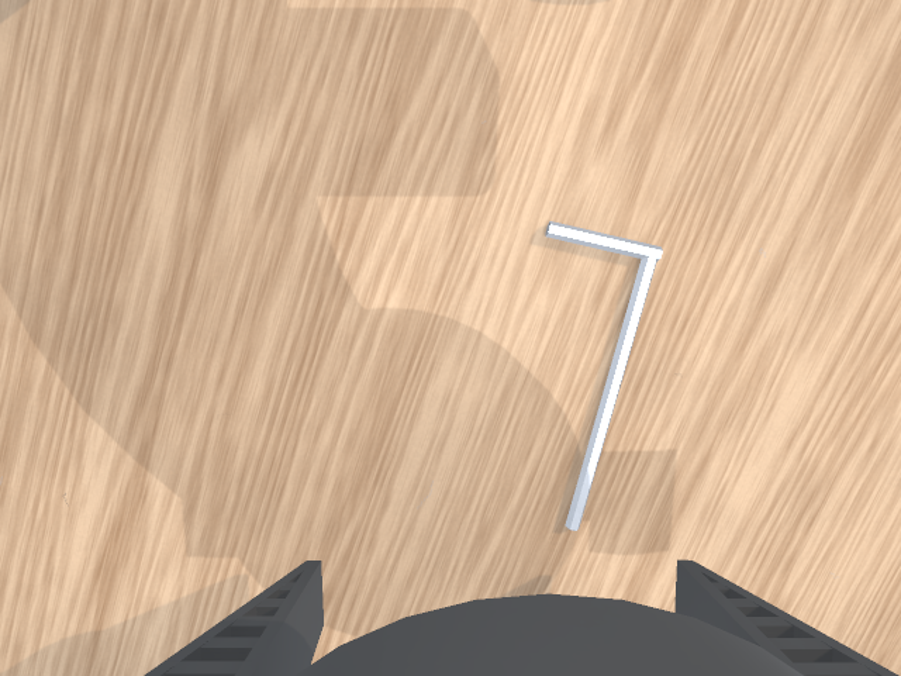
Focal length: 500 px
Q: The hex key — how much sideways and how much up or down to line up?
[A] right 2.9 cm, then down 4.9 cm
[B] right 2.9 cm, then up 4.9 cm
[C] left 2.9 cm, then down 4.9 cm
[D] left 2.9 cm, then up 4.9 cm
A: B
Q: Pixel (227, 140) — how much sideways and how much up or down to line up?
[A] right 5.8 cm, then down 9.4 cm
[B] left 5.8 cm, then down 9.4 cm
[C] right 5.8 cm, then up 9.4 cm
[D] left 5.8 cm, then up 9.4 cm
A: D
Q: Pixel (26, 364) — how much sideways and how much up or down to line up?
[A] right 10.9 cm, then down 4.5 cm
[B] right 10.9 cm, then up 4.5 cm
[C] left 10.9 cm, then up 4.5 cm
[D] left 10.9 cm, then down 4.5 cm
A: C
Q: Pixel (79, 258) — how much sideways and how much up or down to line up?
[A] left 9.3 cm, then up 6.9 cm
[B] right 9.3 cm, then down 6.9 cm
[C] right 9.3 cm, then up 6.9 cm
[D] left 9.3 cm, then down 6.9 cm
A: A
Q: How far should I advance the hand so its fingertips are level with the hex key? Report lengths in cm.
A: 1.6 cm
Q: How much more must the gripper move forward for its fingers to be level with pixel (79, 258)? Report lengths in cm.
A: 1.5 cm
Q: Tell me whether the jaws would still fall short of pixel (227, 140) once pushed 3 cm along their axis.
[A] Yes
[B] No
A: B
